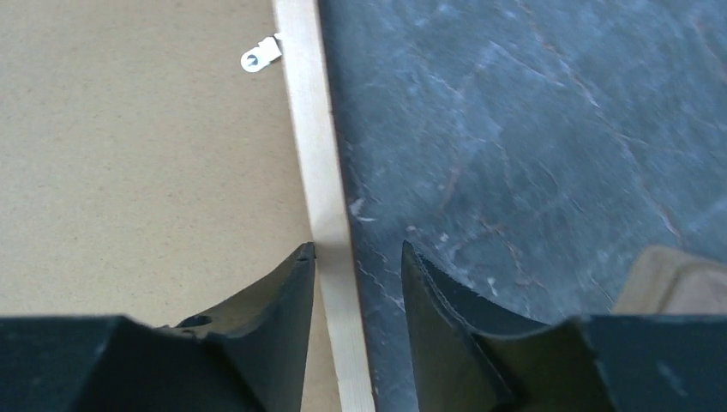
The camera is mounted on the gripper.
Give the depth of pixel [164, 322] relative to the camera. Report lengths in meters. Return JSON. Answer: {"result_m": 0.172}
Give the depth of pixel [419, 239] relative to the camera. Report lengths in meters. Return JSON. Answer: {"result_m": 0.169}
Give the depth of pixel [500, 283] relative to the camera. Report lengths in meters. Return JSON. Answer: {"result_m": 0.174}
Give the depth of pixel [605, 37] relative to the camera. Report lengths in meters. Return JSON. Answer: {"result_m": 0.151}
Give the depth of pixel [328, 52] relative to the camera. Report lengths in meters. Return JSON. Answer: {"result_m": 0.153}
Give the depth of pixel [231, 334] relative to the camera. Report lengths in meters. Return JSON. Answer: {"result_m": 0.060}
